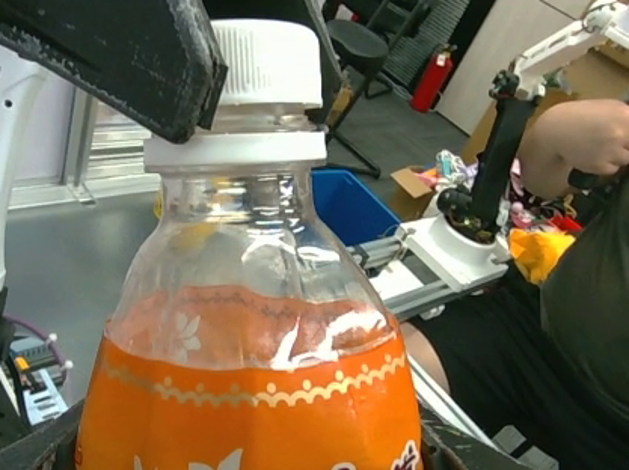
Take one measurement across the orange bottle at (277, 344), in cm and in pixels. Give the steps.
Physical size ≈ 4.7 cm
Endpoints: (101, 344), (401, 344)
Size in pixels = 401 - 101 = 300 px
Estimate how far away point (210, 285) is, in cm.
8.5
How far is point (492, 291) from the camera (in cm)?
103.2
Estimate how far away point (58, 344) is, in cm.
64.8
